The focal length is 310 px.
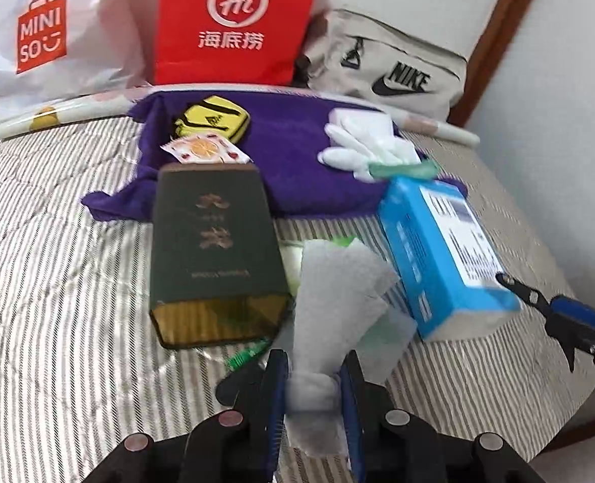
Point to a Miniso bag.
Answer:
(55, 32)

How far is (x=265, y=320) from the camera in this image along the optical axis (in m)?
0.18

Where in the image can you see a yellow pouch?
(211, 120)

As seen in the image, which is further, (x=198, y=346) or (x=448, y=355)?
(x=448, y=355)

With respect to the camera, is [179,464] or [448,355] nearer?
[179,464]

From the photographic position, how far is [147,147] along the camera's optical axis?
0.861ft

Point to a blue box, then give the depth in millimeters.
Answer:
(443, 253), 227 millimeters

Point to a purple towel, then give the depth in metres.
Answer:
(297, 158), 0.353 metres

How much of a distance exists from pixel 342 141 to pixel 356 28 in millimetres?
262

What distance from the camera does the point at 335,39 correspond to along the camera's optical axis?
1.463 feet

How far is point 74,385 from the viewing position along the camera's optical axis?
0.15 meters

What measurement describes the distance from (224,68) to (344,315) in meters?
0.45

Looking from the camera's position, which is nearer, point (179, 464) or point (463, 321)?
point (179, 464)

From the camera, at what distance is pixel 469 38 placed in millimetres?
568

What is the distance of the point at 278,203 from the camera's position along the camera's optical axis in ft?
0.89

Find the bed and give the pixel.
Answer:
(40, 284)

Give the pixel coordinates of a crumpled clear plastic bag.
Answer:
(390,344)

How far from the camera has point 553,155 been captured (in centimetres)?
49.3

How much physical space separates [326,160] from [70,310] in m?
0.29

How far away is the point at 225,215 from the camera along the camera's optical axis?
0.621ft

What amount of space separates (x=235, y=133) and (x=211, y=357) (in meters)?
0.24

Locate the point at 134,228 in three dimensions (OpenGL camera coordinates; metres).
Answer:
(-0.141, 0.015, -0.244)

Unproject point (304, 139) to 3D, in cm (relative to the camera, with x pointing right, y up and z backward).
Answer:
(0.8, 13.3, -38.9)
